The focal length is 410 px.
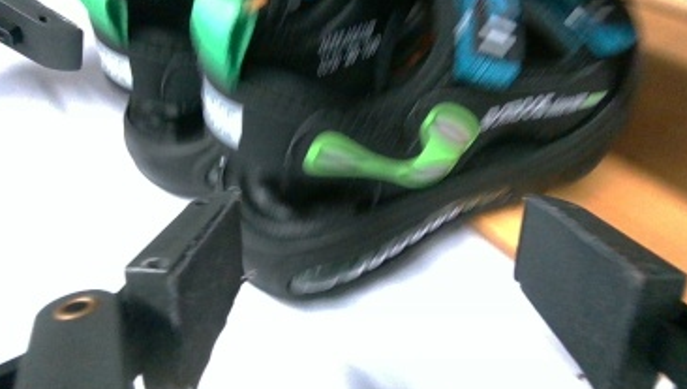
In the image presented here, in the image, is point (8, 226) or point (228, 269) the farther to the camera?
point (8, 226)

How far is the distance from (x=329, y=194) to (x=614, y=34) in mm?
118

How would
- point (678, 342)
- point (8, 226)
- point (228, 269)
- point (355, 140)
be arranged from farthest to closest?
point (8, 226)
point (355, 140)
point (228, 269)
point (678, 342)

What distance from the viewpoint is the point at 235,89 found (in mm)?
120

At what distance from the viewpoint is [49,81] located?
0.266 metres

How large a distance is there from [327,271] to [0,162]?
7.98 inches

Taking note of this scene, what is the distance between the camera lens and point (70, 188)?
0.204 m

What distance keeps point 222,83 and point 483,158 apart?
0.316 ft

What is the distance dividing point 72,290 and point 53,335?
0.137 m

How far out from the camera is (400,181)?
0.459ft

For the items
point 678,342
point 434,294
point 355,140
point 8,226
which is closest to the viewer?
point 678,342

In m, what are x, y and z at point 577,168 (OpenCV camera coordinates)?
(0.093, -0.011, 0.163)

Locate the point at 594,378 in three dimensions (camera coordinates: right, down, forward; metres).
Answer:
(0.045, 0.033, 0.074)

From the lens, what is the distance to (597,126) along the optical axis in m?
0.155

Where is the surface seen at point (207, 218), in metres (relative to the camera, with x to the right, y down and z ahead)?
(-0.027, 0.005, 0.081)

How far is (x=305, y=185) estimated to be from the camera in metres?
0.137

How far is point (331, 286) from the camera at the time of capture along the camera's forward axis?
0.158 meters

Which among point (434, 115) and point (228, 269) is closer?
point (228, 269)

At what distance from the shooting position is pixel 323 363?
0.475 ft

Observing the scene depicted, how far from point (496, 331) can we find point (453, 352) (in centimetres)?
1.8

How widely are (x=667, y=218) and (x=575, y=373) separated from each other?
0.260 ft

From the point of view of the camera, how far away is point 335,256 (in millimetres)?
145

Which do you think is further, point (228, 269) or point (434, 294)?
point (434, 294)
